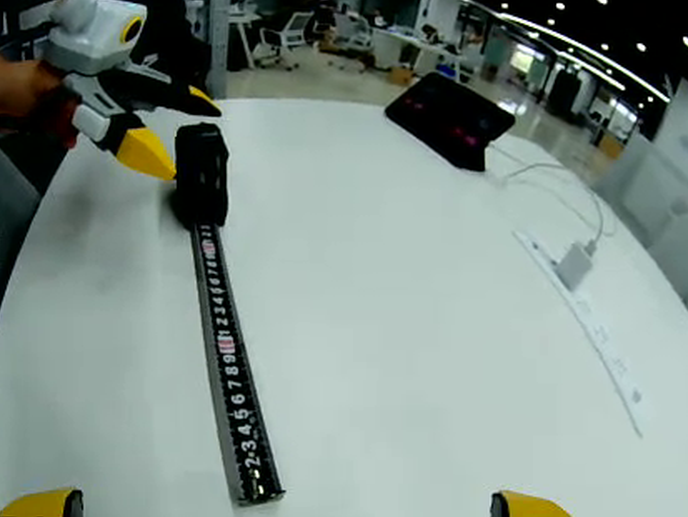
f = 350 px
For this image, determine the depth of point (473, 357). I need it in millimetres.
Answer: 259
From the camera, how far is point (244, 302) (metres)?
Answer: 0.251
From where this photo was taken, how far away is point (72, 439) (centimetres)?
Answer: 14.5
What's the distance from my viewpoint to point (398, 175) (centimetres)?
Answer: 44.5
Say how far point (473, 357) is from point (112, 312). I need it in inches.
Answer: 11.1
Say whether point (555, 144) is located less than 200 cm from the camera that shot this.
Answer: No.
